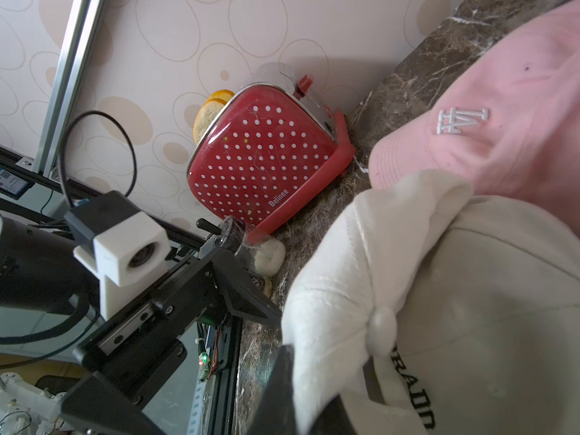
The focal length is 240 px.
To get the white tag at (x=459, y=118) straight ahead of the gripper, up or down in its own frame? Up.
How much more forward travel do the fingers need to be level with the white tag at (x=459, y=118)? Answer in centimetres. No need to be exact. About 17 centimetres.
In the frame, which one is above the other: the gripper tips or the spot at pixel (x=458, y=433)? The gripper tips.
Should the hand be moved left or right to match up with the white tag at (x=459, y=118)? Right.
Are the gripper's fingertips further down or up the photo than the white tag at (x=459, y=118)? Down.
